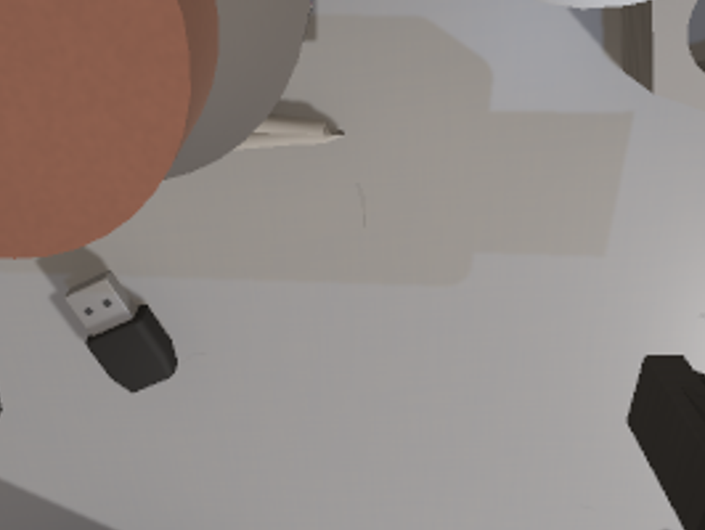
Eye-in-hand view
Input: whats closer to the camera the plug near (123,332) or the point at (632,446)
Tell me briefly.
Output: It's the plug near (123,332).
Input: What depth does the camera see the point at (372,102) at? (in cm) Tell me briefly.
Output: The camera is 15.6 centimetres from the point at (372,102).
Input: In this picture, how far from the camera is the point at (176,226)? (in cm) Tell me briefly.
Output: 16.9 centimetres from the camera.
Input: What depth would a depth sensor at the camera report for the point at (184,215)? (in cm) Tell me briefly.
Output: About 16.7 centimetres.
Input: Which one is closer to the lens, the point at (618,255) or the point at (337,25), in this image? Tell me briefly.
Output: The point at (337,25) is closest.
